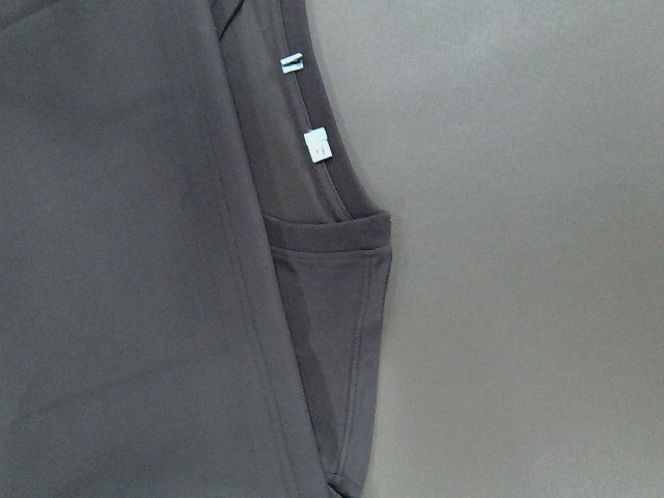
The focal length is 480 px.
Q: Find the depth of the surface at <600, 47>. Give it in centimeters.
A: 25.2 centimeters.
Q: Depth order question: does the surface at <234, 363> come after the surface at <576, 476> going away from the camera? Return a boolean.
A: True
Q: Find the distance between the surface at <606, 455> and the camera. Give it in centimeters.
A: 24.2 centimeters.
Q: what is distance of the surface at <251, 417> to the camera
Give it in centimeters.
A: 28.8 centimeters.
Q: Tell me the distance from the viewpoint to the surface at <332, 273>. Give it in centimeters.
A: 28.0 centimeters.
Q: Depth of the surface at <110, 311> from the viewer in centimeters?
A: 31.7 centimeters.
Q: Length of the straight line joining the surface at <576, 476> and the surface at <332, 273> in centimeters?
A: 16.5 centimeters.
